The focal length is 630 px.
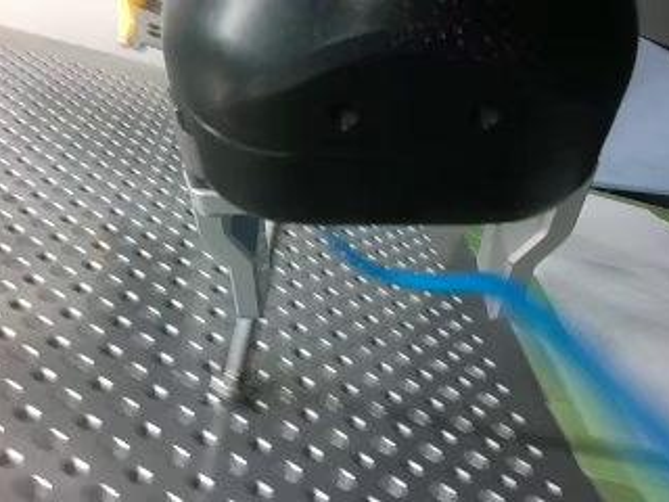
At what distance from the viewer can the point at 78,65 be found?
0.57m

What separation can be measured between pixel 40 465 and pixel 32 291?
97 mm

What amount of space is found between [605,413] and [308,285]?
16.4 centimetres

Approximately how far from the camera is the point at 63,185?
0.36 metres

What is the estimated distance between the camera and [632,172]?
2.519 ft

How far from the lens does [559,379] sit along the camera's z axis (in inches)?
13.10

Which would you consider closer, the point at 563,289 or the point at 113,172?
the point at 113,172

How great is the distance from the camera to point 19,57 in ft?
1.77

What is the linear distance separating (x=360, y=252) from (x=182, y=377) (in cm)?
17.1

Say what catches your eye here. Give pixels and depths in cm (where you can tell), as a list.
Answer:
- blue cable (423, 283)
- thin post (239, 356): 24.6 cm

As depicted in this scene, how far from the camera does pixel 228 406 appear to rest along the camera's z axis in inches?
9.63

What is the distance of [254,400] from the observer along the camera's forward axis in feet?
0.83

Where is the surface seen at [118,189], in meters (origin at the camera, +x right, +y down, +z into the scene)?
(-0.128, -0.037, 0.378)

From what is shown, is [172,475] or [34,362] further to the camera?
[34,362]

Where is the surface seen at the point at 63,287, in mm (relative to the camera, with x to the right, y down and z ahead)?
(-120, 16, 281)

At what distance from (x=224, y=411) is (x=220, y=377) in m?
0.02

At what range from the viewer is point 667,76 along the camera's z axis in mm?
998

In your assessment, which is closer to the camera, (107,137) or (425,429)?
(425,429)
